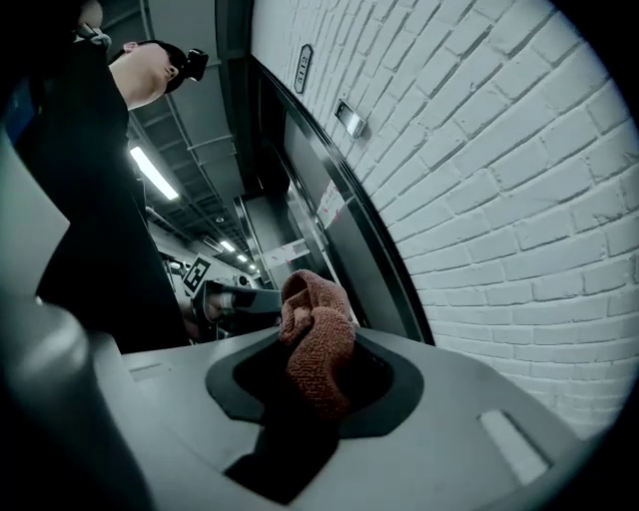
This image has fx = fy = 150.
the surface at (423, 200) / the surface at (289, 219) distance (m): 2.21
further back: the surface at (186, 186) or the surface at (294, 170): surface at (186, 186)
nearer item, the surface at (423, 200) vs the surface at (289, 219): surface at (423, 200)
measured depth of the surface at (254, 343) (m): 0.07
distance camera to the surface at (272, 204) (m): 2.37
